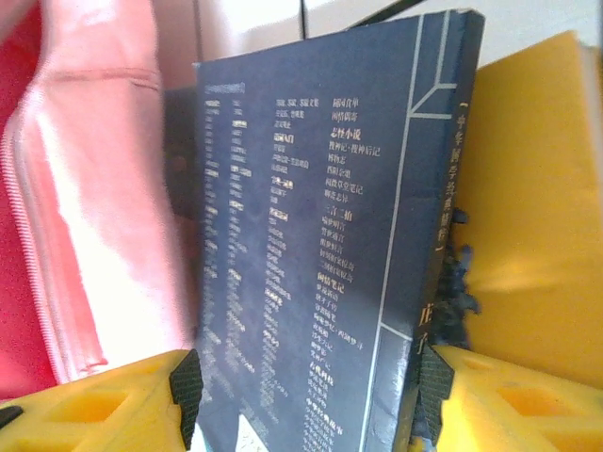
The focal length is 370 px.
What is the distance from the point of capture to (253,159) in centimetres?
13.1

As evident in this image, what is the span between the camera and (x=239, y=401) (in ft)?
0.532

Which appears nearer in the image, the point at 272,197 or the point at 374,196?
the point at 374,196

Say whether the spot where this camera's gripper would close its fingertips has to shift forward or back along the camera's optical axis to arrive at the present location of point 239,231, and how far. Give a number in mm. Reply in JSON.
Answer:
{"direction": "forward", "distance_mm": 53}

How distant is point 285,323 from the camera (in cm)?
12.5

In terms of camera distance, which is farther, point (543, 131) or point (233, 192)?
point (233, 192)

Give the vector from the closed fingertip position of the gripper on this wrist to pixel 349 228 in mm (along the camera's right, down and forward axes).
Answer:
(10, -35, 2)

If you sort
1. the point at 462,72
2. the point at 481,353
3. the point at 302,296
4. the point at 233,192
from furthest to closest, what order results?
the point at 233,192, the point at 302,296, the point at 481,353, the point at 462,72

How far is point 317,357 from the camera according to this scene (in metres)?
0.112

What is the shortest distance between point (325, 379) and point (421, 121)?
3.03 inches

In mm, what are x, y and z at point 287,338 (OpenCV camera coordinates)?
(-4, 37, 125)

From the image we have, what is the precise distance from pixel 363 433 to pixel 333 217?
0.193 ft

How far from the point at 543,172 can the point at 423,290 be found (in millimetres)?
37

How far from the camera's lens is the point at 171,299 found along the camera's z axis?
0.182 m

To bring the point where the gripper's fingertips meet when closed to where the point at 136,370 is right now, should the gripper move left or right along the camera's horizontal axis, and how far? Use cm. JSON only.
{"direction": "left", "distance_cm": 3.6}

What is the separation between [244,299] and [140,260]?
59mm

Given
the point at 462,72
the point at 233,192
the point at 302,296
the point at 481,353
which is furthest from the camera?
the point at 233,192

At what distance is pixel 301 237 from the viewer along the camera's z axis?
0.369 feet

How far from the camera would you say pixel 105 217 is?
0.539 ft

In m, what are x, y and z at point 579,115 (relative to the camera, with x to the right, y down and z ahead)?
(0.057, -0.023, 0.075)

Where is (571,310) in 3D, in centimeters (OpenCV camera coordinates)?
(5.7, 1.7, 7.8)

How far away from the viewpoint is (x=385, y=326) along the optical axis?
0.290 feet

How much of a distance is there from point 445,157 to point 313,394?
0.270 feet

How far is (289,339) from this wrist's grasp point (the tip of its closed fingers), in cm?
3.2

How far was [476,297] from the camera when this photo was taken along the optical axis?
9.4 centimetres

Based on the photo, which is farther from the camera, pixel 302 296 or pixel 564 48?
pixel 302 296

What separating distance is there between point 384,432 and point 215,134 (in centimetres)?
12.4
